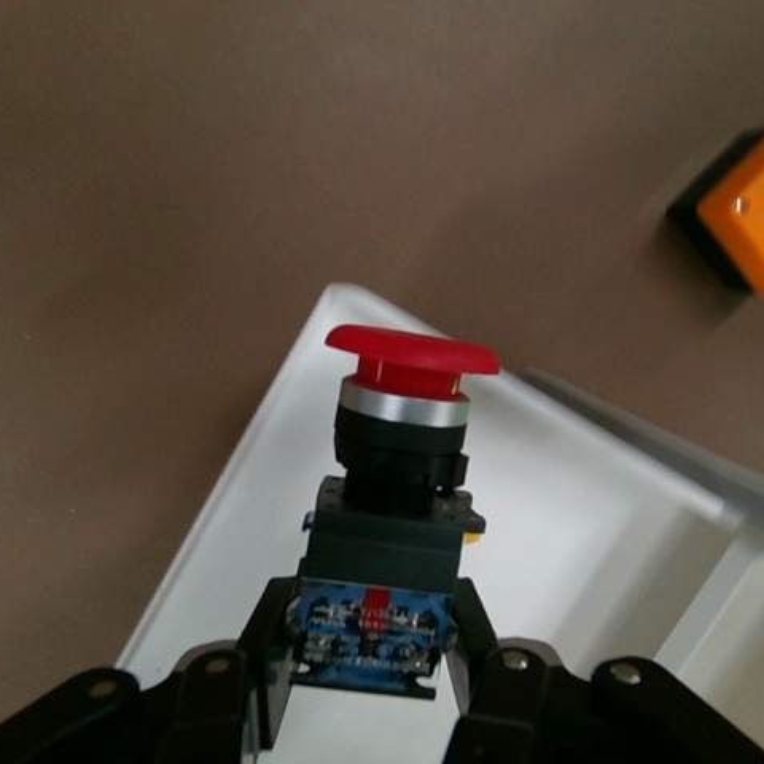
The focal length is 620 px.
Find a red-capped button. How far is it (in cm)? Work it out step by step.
Location: (400, 362)
Edge pixels: (406, 395), (416, 334)
Apparent size = sqrt((416 - 406)^2 + (395 - 334)^2) = 62 px
Physical size ≈ 1.3 cm
Distance from the camera = focal length * physical size / apparent size = 620 * 1.3 / 62 = 13.0 cm
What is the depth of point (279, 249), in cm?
36.1
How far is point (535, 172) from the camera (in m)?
0.375
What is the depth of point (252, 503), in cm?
23.5
